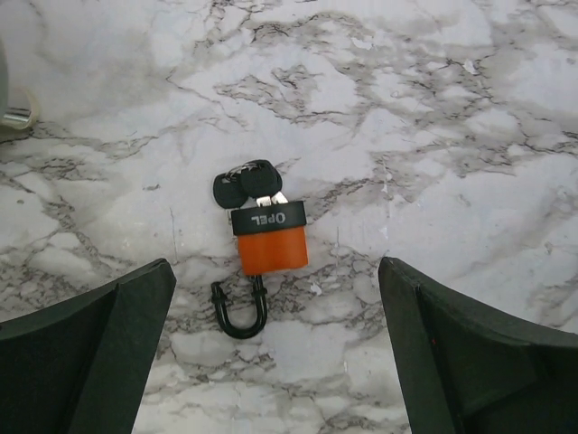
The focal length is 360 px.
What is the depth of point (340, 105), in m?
0.253
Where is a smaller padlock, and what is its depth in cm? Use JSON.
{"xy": [269, 232], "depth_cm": 21.7}
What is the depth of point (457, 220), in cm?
26.1
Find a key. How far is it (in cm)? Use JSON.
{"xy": [229, 194], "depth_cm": 23.0}
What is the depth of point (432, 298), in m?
0.096
